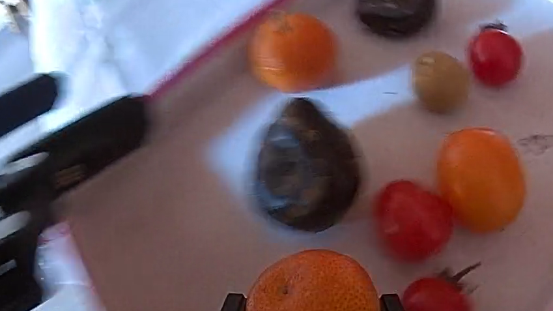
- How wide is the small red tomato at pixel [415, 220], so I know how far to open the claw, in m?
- around 0.030 metres
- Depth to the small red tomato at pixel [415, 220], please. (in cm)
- around 13.7 centimetres
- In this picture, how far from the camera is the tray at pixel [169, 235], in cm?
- around 17.8 centimetres
